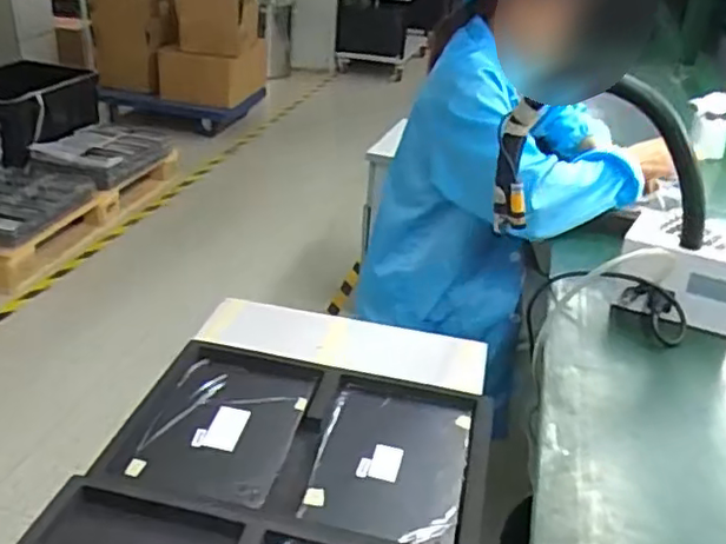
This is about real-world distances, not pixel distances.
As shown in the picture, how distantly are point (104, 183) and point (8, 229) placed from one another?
1.236 ft

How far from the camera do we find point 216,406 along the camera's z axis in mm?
896

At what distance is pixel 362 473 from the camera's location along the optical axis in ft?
2.717

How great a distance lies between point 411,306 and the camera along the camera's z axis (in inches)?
54.05

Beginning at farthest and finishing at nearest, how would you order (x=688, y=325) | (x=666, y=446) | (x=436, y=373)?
1. (x=436, y=373)
2. (x=688, y=325)
3. (x=666, y=446)

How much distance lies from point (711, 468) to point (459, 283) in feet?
2.164

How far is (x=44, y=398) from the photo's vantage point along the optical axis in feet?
5.518

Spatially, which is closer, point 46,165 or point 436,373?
point 436,373

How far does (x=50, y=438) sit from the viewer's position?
5.190 ft

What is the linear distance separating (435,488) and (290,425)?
19.5 centimetres

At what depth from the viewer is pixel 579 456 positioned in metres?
0.734

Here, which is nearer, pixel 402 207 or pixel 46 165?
pixel 402 207

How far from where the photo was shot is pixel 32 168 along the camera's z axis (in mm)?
2353

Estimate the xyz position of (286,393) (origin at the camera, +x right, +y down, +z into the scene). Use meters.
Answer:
(-0.100, 0.160, 0.933)

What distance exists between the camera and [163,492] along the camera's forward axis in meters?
0.754

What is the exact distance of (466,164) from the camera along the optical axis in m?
1.304

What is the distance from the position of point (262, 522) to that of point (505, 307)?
29.06 inches

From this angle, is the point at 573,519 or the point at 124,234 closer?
the point at 573,519

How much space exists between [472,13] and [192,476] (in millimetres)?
926

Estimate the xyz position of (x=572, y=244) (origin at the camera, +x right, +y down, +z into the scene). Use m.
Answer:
(0.343, -0.045, 1.193)

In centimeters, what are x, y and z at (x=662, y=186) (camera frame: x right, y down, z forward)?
(51.4, -14.7, 125.4)

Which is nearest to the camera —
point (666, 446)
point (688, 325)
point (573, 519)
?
point (573, 519)

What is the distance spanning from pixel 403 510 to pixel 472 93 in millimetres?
693
